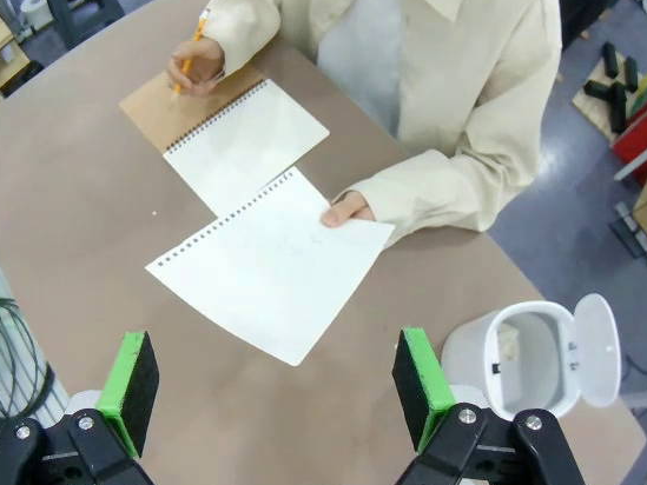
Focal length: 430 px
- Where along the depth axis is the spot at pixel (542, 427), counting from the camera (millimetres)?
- 86 millimeters
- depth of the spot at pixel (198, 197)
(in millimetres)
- 576 millimeters
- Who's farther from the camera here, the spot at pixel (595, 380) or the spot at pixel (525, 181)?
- the spot at pixel (525, 181)
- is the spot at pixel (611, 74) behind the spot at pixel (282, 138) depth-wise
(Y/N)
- Y
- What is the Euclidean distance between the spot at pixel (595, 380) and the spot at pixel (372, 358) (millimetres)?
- 273 millimeters
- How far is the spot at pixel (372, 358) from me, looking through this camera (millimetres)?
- 527 millimeters
